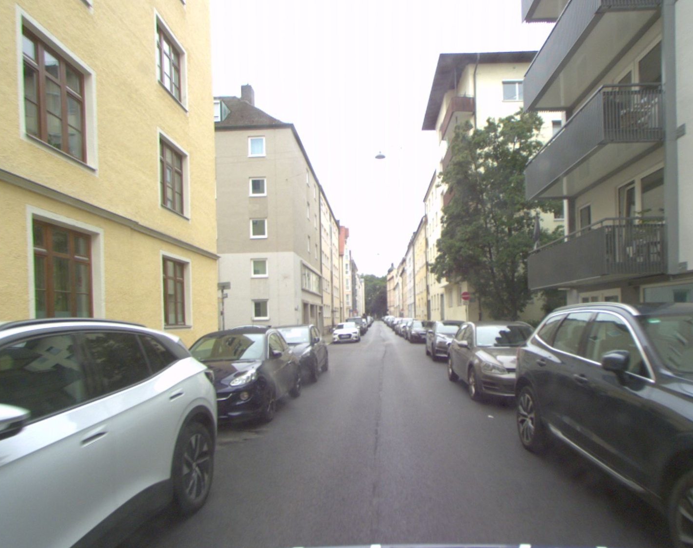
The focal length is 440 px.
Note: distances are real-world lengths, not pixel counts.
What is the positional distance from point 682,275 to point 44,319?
1216 centimetres

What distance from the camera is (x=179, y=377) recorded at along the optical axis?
13.1 feet

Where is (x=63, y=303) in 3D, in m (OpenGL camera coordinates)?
(-5.28, -0.60, -8.74)

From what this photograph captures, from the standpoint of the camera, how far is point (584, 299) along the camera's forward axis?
1281 centimetres

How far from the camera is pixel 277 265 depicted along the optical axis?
30.4 m

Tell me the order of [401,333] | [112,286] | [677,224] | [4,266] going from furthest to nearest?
1. [401,333]
2. [112,286]
3. [677,224]
4. [4,266]

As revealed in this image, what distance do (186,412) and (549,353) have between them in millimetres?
3623

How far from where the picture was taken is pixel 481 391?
7250 mm

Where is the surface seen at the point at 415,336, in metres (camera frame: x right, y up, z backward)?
(4.27, -3.83, -26.27)

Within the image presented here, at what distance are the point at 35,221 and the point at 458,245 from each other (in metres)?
20.8

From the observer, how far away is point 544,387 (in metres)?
4.12

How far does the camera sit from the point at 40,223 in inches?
319

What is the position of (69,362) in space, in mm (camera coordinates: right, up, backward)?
(-1665, -544, -2765)

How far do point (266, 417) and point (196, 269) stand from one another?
897cm

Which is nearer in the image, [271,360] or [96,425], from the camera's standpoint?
[96,425]

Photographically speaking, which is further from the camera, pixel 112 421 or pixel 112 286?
pixel 112 286

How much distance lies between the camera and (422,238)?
6155 cm

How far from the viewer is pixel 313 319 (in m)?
36.2

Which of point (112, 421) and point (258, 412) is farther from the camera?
point (258, 412)

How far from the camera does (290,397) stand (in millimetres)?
8810

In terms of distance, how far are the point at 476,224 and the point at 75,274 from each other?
2056 cm

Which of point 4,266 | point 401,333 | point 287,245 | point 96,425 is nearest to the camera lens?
point 96,425

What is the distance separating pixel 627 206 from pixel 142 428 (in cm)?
1206
